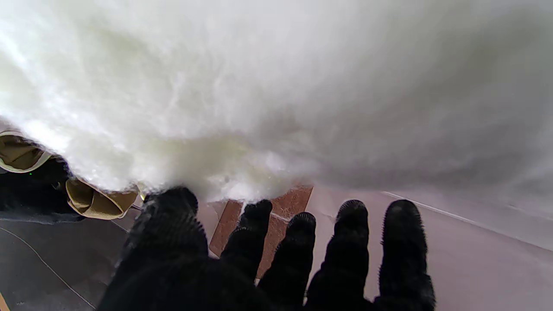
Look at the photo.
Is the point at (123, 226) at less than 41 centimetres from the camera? no
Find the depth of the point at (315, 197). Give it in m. Looks like 0.458 metres.
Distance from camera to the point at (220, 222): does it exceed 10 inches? yes
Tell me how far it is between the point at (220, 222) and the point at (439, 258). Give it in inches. Estimated: 16.0 inches.
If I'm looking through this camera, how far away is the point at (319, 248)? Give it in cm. Estimated at 43.7 centimetres.
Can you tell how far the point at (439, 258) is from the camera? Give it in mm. About 395 millimetres.
